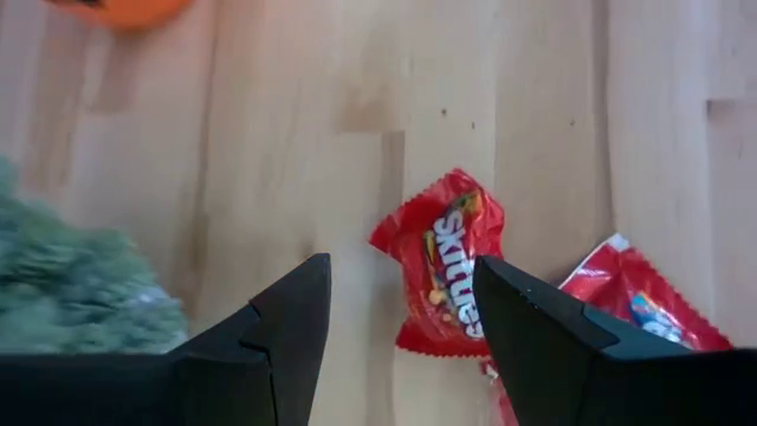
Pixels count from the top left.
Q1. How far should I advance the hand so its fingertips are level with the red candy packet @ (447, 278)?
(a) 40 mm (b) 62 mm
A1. a

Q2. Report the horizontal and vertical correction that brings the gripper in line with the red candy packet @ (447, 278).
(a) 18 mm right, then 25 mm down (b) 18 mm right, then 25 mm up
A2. a

